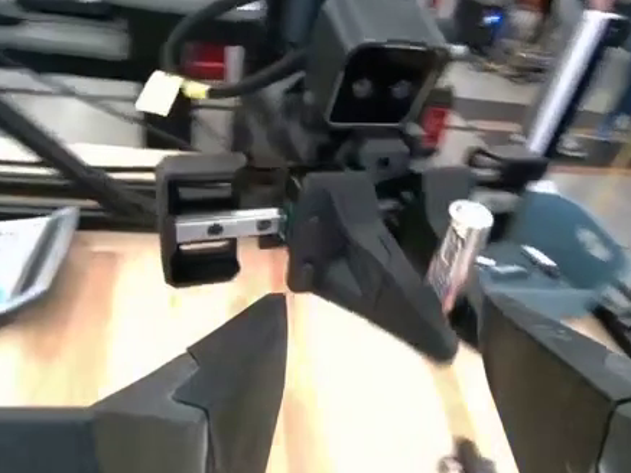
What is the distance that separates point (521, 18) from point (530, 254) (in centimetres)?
463.1

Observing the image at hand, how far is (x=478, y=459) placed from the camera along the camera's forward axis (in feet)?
1.11

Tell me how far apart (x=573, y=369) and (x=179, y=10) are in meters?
0.78

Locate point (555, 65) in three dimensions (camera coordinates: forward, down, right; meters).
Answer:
(2.395, -0.906, 1.270)

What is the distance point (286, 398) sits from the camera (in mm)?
371

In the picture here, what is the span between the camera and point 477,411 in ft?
1.26

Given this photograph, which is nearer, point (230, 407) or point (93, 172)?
point (230, 407)

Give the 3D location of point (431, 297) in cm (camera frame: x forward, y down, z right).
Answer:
(16.3, 2.2, 4.1)

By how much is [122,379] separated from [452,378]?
10.84 inches

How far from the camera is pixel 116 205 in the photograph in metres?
0.48

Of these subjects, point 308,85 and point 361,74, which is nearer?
point 361,74

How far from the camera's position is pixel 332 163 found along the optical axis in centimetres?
21.1

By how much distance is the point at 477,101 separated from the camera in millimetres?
3550

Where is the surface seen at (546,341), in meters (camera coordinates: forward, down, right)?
(0.075, 0.017, 0.038)

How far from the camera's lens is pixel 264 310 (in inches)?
3.70

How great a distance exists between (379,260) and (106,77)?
2.427 feet

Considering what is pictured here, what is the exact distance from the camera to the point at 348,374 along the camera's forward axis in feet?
1.31

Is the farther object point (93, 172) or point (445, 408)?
point (93, 172)

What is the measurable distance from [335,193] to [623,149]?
12.577ft

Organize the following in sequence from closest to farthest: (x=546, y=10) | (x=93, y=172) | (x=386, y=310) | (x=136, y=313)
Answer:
(x=386, y=310) → (x=136, y=313) → (x=93, y=172) → (x=546, y=10)

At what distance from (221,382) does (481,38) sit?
4990 millimetres

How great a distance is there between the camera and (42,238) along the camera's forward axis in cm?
42.6

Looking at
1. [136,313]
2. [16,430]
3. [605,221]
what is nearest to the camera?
[16,430]
